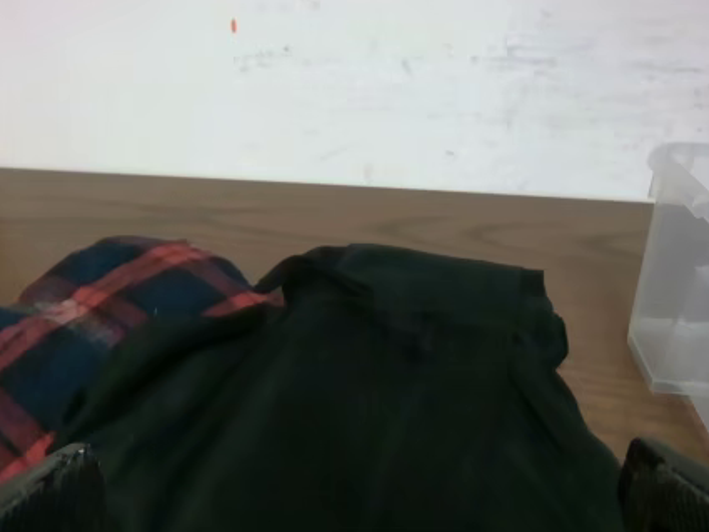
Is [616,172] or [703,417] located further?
[616,172]

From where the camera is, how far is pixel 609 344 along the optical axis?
0.39 meters

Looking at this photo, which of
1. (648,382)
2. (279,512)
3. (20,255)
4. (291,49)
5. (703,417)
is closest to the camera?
(279,512)

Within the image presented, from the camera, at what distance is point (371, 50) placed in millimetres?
539

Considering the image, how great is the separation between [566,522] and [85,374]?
240mm

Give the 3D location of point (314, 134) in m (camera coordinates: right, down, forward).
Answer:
(-0.043, -0.142, 0.589)

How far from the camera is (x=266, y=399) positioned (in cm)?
26.7

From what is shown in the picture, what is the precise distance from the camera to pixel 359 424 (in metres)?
0.26

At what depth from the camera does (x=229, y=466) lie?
23.8 centimetres

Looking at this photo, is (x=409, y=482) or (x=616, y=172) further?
(x=616, y=172)

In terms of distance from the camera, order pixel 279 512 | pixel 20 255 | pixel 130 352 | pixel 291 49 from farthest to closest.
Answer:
1. pixel 291 49
2. pixel 20 255
3. pixel 130 352
4. pixel 279 512

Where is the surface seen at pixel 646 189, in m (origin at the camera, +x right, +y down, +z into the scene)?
(0.312, -0.082, 0.580)

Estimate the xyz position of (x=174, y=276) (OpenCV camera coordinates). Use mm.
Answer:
(-117, 7, 351)

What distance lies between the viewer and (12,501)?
0.08m

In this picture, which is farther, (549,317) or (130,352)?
(549,317)

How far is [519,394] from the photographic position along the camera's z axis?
286mm

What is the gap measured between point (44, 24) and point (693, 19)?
0.63 metres

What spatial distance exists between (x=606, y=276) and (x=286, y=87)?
1.185 feet

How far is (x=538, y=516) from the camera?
0.745 ft

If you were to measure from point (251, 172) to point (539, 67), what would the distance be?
0.32m

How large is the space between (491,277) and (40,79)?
533 mm

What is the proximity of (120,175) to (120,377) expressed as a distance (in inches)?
17.26

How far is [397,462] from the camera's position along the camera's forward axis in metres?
0.25
